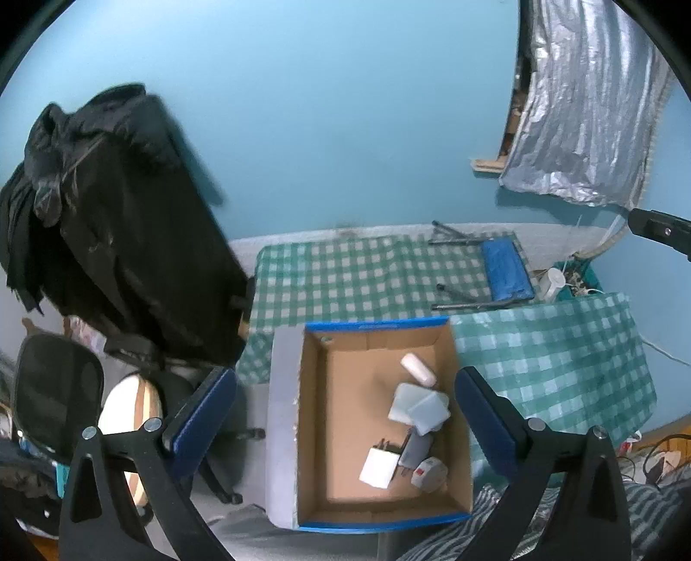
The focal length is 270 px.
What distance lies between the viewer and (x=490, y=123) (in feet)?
2.132

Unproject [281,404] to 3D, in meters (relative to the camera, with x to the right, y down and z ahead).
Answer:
(-0.112, 0.203, 0.435)

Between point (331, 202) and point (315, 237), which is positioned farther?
point (315, 237)

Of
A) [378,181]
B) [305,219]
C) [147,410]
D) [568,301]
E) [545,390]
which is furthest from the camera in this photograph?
[305,219]

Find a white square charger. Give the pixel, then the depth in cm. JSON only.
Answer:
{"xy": [378, 466], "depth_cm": 32.5}

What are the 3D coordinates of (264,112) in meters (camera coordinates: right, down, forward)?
(-0.240, -0.538, 0.643)

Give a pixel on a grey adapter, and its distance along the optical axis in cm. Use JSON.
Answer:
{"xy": [416, 449], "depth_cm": 34.2}

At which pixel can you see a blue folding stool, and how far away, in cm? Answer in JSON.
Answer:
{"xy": [503, 268], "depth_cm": 84.9}

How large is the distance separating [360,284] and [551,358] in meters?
0.702

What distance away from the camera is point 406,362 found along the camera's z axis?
16.92 inches

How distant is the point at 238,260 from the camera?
1.200m

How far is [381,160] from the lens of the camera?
2.653 ft

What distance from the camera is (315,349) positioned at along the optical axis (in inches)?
18.17

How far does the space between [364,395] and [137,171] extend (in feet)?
2.575

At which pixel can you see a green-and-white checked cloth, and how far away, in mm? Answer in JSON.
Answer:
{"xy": [557, 363], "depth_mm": 414}

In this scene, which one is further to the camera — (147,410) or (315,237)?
(315,237)

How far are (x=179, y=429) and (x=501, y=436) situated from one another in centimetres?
10.6

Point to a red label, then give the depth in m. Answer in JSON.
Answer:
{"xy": [419, 472], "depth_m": 0.306}

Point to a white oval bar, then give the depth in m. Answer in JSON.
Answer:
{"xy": [418, 369], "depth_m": 0.416}

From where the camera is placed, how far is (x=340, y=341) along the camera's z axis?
45.2 centimetres

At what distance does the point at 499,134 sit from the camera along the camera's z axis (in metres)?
0.678

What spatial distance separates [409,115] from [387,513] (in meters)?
0.960

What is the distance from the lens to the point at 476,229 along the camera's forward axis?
105.6 cm
